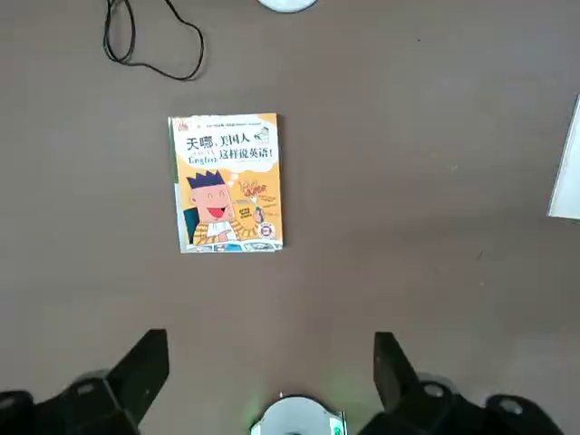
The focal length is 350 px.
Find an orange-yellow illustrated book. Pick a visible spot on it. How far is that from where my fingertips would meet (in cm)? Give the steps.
Where the fingertips would meet: pixel (272, 336), depth ≈ 15.6 cm
Orange-yellow illustrated book: pixel (227, 181), depth ≈ 59.4 cm
Ahead = object depth - fingertip depth = 59.4 - 15.6 = 43.8 cm
Right of the fingertips ≈ -9.9 cm
Down from the fingertips ≈ -12.0 cm
Total distance = √(ahead² + right² + down²) = √(43.8² + (-9.9)² + (-12.0)²) = 46.5 cm
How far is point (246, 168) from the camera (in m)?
0.589
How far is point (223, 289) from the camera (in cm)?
66.3
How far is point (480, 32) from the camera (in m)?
0.568
